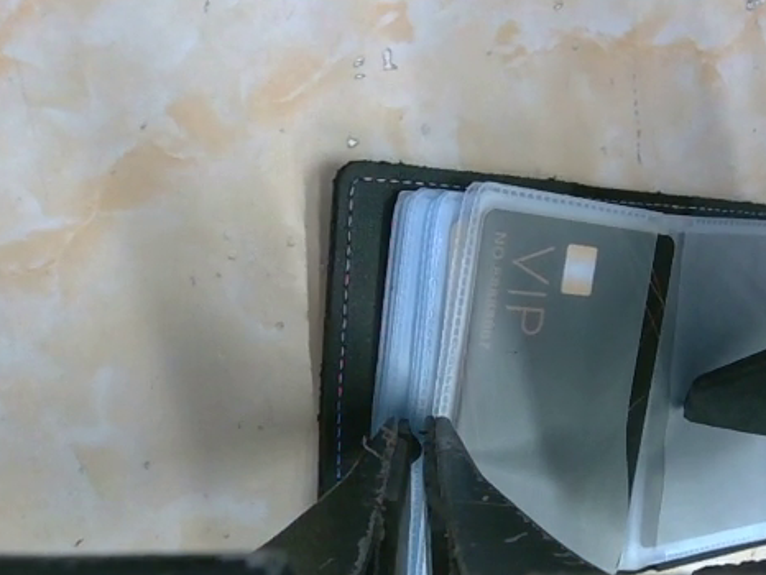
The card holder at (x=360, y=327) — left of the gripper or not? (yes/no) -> Yes
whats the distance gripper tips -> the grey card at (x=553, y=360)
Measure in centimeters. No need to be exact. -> 4
